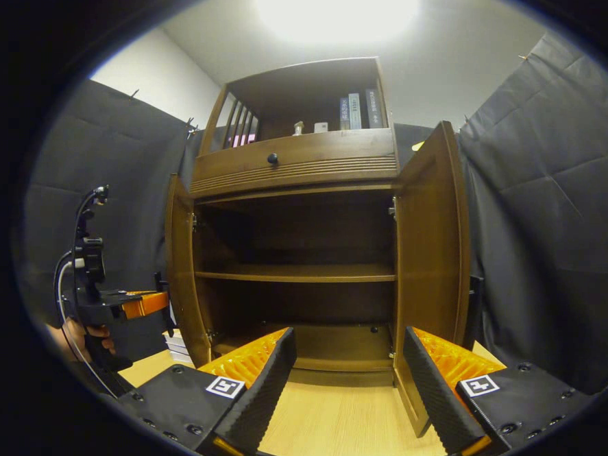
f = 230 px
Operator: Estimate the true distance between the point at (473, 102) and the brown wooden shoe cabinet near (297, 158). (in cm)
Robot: 160.4 cm
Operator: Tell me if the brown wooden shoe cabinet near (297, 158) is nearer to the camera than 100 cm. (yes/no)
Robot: yes
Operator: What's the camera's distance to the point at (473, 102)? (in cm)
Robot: 101.4 cm
